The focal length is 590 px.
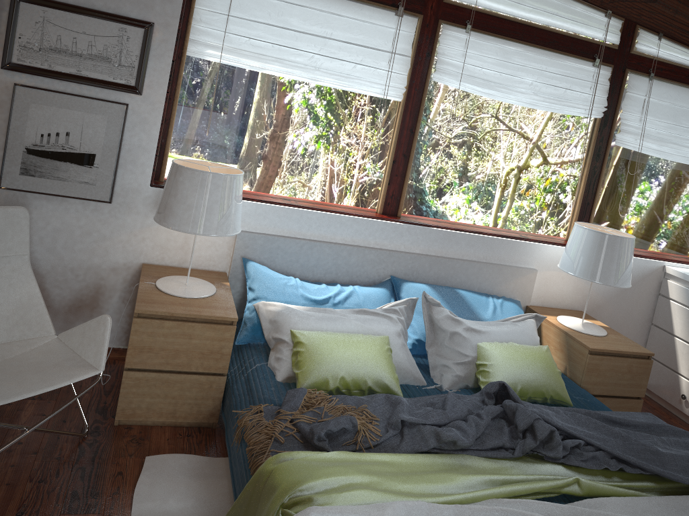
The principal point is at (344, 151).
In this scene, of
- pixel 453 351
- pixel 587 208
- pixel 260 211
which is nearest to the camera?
pixel 453 351

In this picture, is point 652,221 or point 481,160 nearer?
point 481,160

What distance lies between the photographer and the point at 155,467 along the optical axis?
222cm

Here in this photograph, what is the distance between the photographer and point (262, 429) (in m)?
2.12

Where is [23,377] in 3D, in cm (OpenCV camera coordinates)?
(-117, 83, 214)

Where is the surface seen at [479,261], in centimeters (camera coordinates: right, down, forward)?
(82, 66, 356)

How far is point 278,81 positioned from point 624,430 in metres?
2.29

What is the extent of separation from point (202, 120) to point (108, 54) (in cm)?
58

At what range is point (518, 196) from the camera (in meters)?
3.74

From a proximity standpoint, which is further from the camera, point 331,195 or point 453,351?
point 331,195

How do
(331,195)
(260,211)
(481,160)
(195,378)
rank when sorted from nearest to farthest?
(195,378)
(260,211)
(331,195)
(481,160)

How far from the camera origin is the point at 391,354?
2.64 m

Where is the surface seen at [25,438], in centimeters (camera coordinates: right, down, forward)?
(-123, 111, 227)

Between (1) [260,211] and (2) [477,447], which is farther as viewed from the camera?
(1) [260,211]

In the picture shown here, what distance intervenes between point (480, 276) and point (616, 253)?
77 centimetres

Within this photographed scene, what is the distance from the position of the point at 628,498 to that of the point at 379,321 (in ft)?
3.93

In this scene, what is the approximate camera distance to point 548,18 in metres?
3.60

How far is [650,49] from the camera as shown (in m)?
3.84

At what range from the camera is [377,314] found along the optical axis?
287cm

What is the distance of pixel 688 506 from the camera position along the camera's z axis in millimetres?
2069

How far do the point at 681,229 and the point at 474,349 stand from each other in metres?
2.21

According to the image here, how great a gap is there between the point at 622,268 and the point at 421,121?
4.52 ft

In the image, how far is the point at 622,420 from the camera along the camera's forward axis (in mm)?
2454
